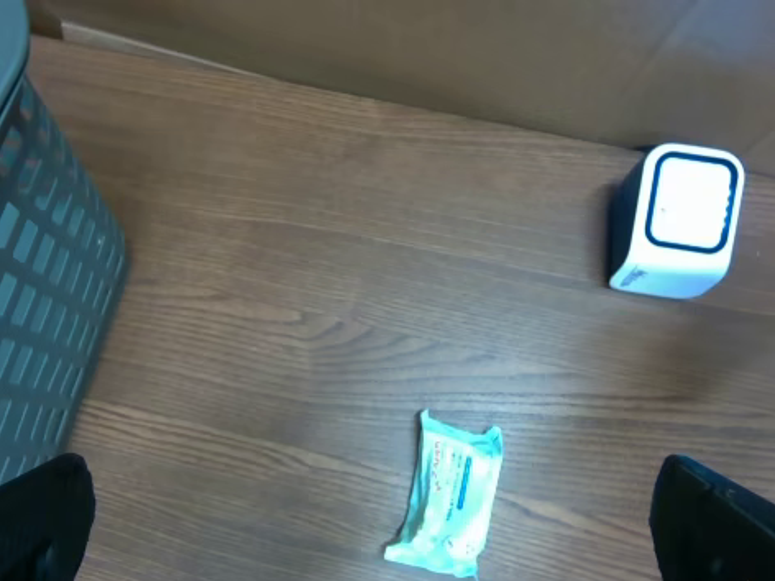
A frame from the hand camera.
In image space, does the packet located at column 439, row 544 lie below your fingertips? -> yes
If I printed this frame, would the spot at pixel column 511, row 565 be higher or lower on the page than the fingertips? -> lower
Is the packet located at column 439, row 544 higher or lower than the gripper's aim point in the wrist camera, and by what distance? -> down: 29.5 cm
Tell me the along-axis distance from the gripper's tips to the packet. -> about 22.8 cm
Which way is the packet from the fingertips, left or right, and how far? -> right: 6.1 cm
